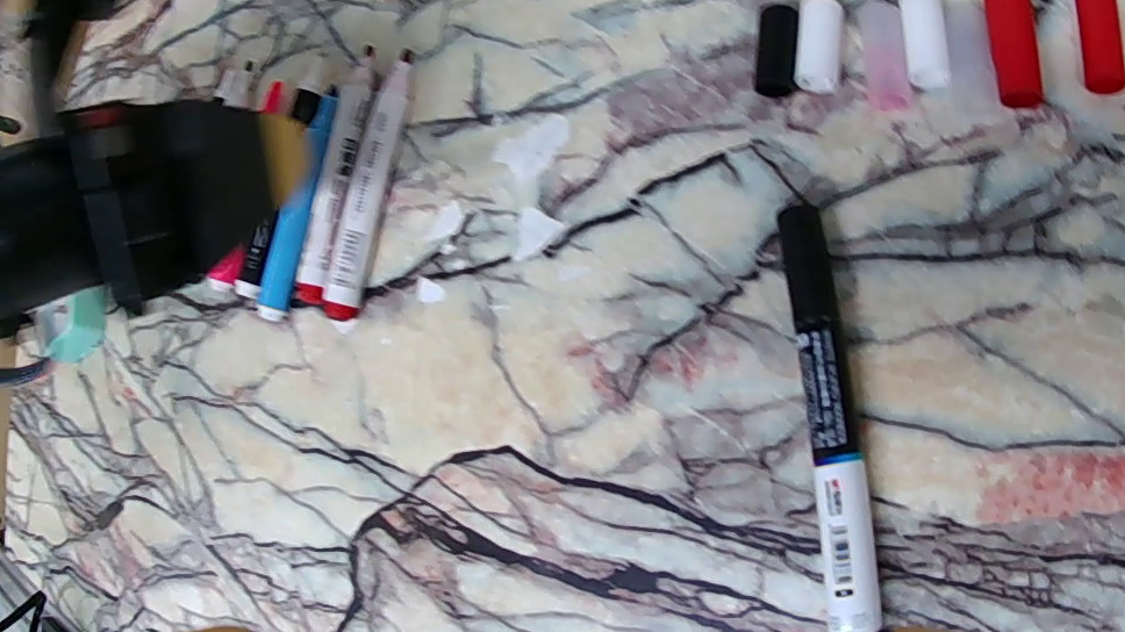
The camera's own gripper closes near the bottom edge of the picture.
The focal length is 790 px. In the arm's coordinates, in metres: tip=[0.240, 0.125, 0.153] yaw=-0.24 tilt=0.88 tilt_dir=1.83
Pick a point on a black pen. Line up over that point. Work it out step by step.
Black pen: at (829, 437)
Spot straight below the gripper: (827, 515)
Offset right in the picture ≈ 0.000 m
Offset up in the picture ≈ 0.024 m
Picture right, in the arm's axes = (cos(yaw), sin(yaw)) = (cos(-0.24), sin(-0.24)) = (0.971, -0.238)
Picture up, in the arm's axes = (-sin(yaw), cos(yaw)) = (0.238, 0.971)
Move = offset right · picture right + offset up · picture up = 0.000 · (0.971, -0.238) + 0.024 · (0.238, 0.971) = (0.006, 0.023) m
Target = tip + move = (0.240, 0.125) + (0.006, 0.023) = (0.246, 0.148) m
Distance to move = √(0.006² + 0.023²) = 0.024 m
Already lined up (within 0.02 m)? 0.024 ≥ 0.02, so no
